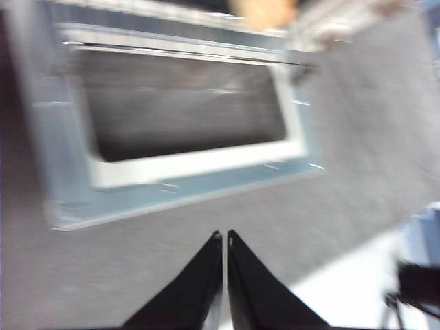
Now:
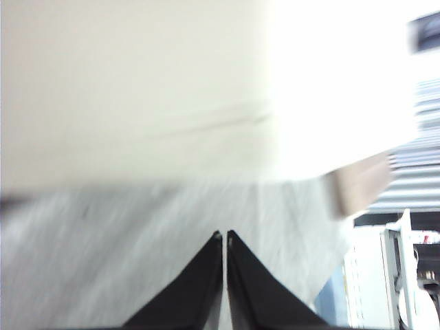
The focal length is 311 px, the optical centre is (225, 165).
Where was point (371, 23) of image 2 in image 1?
out of view
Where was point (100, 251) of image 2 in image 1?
[134, 105]
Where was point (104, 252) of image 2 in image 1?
[138, 107]
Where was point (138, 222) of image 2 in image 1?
[168, 91]
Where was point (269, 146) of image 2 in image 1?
out of view
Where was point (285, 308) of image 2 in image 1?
on the gripper
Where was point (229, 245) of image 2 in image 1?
on the gripper
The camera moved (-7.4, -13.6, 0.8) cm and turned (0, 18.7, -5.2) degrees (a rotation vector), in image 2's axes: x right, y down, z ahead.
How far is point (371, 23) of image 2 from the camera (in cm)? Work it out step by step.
Match in image 1: out of view, so can't triangulate
Depth by eye ≈ 13.3 cm
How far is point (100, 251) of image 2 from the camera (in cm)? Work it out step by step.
Match in image 1: (134, 105)
Lens distortion: small
With the camera's turn undone = (134, 105) rotated by (0, -18.7, 5.2) degrees = (15, 80)
Disparity in y = 80 − 251 = -171 px
Pixels from centre = 80 − 165 = -85 px
Depth = (focal length × move down − pixels from centre × move ahead) ÷ disparity = (311 × (-13.6) − (-85) × 0.8) ÷ (-171) = (-4229.6 − (-68)) ÷ (-171) = -4161.6 ÷ (-171) = 24.3 cm
